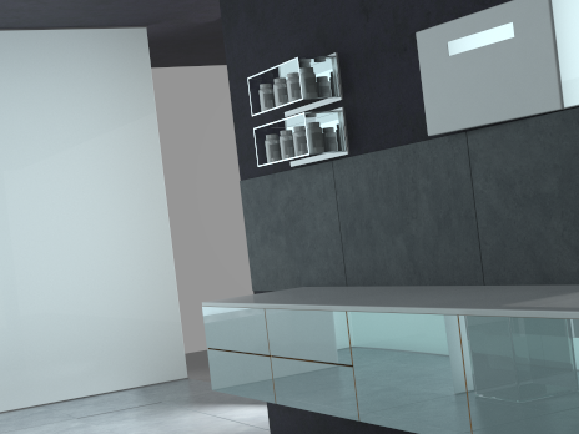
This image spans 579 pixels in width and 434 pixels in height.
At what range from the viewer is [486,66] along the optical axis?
5.19 m

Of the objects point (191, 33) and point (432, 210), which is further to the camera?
point (191, 33)

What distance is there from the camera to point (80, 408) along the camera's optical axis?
10.6m

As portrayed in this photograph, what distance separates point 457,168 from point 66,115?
669cm

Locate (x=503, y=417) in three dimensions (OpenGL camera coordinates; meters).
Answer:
(0.83, -0.77, -4.24)

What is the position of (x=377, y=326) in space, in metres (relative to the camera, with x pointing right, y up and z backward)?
(0.40, -0.50, -5.03)

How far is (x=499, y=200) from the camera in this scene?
17.4 ft

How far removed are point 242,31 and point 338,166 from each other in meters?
1.59

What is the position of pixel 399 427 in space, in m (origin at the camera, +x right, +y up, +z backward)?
(0.50, -0.94, -4.95)

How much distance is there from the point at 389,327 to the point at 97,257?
22.9 ft

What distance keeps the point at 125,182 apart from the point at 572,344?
8.33 metres

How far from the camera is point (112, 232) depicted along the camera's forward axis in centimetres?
1158

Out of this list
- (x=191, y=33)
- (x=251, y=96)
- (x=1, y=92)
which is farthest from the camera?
(x=191, y=33)

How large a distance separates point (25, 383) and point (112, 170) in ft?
7.67

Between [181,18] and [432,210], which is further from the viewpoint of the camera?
[181,18]

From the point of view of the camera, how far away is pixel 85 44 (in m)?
11.6

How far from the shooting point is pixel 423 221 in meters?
5.92

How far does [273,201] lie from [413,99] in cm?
188

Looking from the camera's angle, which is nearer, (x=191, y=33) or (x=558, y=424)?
(x=558, y=424)

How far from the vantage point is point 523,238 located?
17.0 feet

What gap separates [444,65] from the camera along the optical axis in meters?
5.44

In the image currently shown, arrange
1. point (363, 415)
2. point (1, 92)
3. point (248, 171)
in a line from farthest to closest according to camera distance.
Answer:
point (1, 92) → point (248, 171) → point (363, 415)

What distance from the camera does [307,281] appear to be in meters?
7.22
